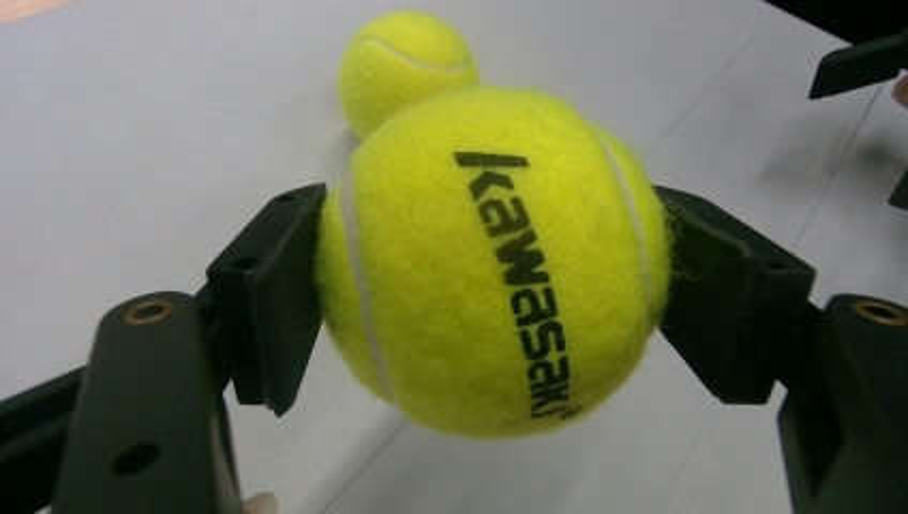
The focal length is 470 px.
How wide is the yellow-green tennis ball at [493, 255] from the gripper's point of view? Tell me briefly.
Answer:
65 mm or so.
